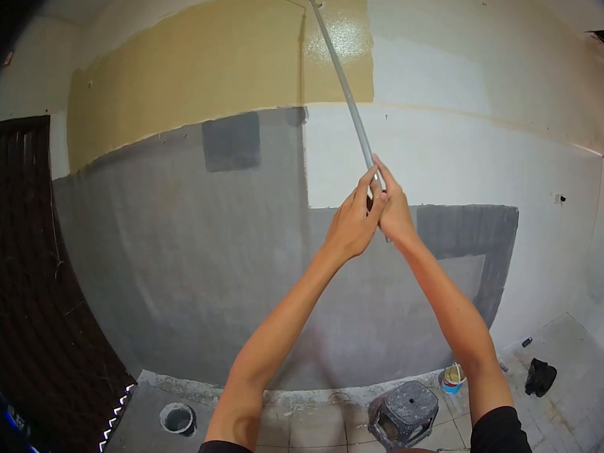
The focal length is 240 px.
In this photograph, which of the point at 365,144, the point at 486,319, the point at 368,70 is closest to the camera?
the point at 365,144

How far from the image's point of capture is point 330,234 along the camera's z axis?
1.357 ft

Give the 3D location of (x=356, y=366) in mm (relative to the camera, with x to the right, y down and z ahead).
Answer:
(362, 990, 1436)

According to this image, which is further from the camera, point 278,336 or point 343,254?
point 343,254

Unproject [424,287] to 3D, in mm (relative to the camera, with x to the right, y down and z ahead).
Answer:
(199, 100, 345)

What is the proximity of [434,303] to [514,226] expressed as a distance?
1352 mm

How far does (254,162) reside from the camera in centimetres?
105.9

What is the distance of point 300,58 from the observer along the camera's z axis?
87.6 cm

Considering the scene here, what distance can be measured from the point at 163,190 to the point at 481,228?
180.7cm

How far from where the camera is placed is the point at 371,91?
90.9 centimetres

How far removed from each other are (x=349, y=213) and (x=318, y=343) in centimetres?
124.1

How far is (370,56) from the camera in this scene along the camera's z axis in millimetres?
869

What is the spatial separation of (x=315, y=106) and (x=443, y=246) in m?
0.981

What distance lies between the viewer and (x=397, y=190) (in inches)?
15.11

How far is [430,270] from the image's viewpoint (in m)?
0.331

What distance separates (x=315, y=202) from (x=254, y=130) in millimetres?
447

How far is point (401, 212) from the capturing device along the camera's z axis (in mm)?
371

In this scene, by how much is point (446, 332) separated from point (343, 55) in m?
1.108

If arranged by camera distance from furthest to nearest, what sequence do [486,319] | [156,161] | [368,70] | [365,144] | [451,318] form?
1. [486,319]
2. [156,161]
3. [368,70]
4. [365,144]
5. [451,318]

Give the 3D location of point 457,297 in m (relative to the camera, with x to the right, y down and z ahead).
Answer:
(0.242, 0.112, 0.303)

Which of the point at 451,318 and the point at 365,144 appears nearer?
the point at 451,318

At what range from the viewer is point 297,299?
357mm

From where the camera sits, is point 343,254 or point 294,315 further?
point 343,254
